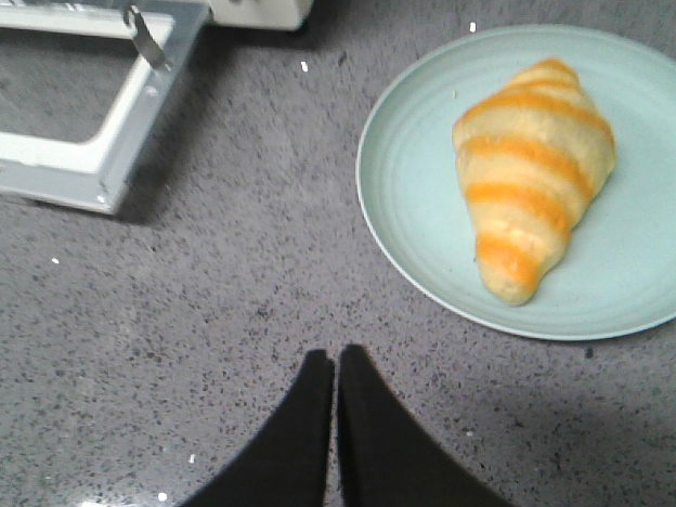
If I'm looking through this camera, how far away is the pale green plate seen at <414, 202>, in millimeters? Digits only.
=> 307
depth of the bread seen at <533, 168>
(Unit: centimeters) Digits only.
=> 25.8
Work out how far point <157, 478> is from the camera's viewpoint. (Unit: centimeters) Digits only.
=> 26.3
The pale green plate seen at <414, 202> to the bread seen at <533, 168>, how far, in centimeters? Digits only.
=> 7.1
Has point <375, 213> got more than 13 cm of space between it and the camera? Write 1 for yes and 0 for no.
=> 1
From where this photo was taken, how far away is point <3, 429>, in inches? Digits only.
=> 11.2
